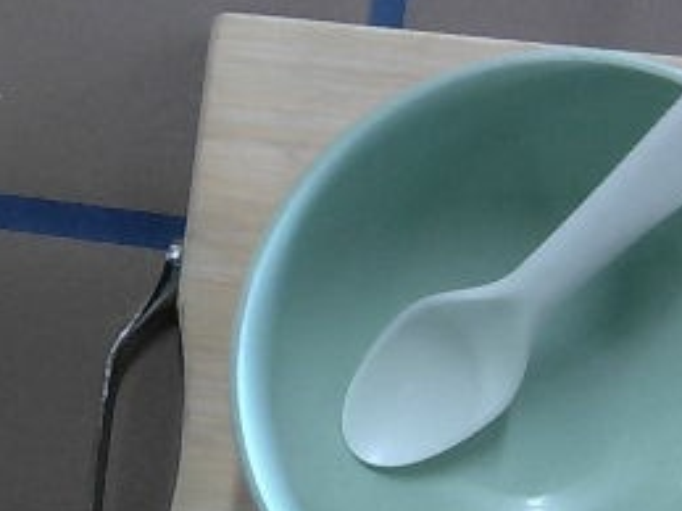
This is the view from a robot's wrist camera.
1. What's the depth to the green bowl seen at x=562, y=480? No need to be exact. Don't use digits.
thirty centimetres
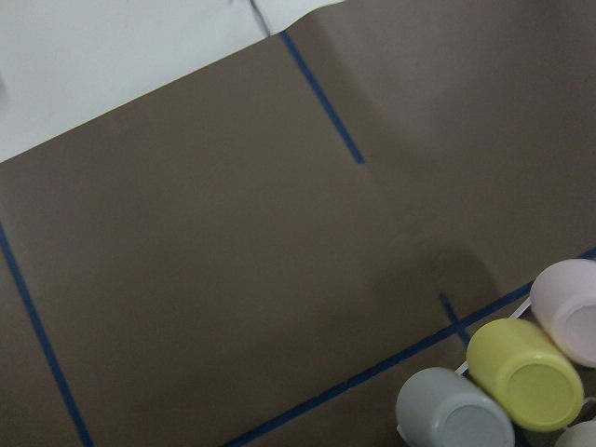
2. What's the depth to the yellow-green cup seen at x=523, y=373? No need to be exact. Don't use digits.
thirty centimetres
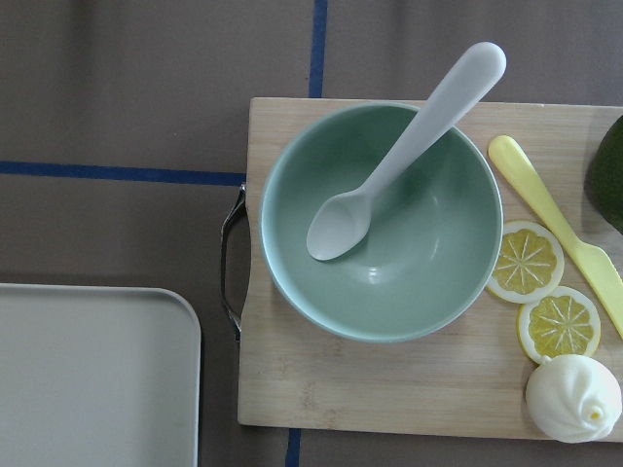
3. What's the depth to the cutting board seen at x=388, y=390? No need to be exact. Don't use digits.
thirty-two centimetres
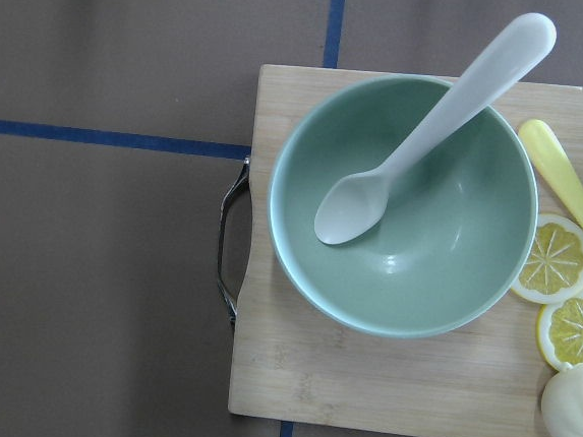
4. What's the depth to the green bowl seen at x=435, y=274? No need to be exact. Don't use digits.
twenty-eight centimetres
